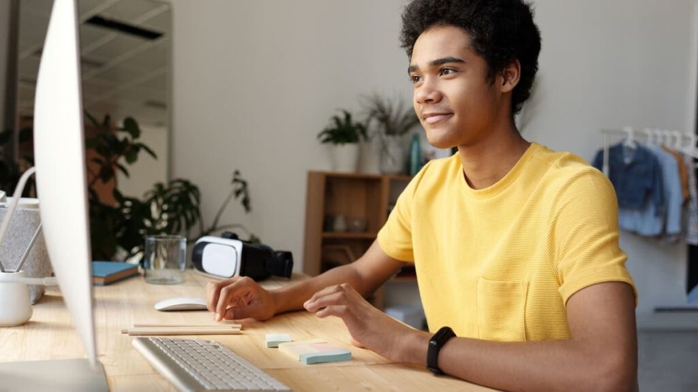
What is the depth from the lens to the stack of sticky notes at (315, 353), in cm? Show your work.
Opposite edges: (286, 354), (349, 349)
Actual span parallel to the image plane: about 9.8 cm
Apparent span = sqrt((349 - 286)^2 + (354 - 349)^2) = 63 px
Focal length: about 680 px
Distance from the camera = focal length * actual span / apparent span = 680 * 9.8 / 63 = 105.8 cm
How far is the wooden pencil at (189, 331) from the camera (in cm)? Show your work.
Opposite edges: (121, 332), (241, 331)
Actual span parallel to the image plane: about 21.3 cm
Apparent span = sqrt((241 - 121)^2 + (332 - 331)^2) = 120 px
Distance from the camera = focal length * actual span / apparent span = 680 * 21.3 / 120 = 120.7 cm
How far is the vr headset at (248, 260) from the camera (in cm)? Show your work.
Opposite edges: (191, 252), (293, 261)
Actual span parallel to the image plane: about 28.7 cm
Apparent span = sqrt((293 - 191)^2 + (261 - 252)^2) = 102 px
Distance from the camera = focal length * actual span / apparent span = 680 * 28.7 / 102 = 191.3 cm
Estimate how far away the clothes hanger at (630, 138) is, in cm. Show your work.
Opposite edges: (629, 126), (630, 147)
Actual span parallel to the image plane: about 14.7 cm
Apparent span = sqrt((630 - 629)^2 + (147 - 126)^2) = 21 px
Distance from the camera = focal length * actual span / apparent span = 680 * 14.7 / 21 = 476.0 cm
